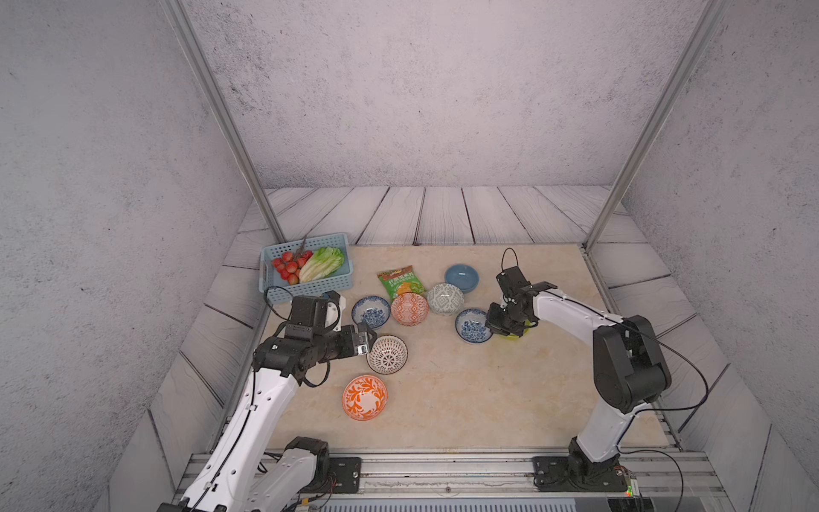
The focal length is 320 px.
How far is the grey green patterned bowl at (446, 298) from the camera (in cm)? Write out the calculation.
Endpoints: (429, 290), (463, 307)
Actual size ≈ 12.1 cm
Apparent size = √((463 - 429)² + (307 - 290)²) = 38 px
Distance = focal length · actual size / apparent size = 320 · 12.1 / 38 = 101.9 cm
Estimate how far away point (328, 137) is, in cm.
95.5
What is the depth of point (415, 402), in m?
0.865
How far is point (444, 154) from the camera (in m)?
0.993
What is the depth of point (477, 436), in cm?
81.1
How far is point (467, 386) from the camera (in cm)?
88.8
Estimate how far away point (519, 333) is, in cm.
85.1
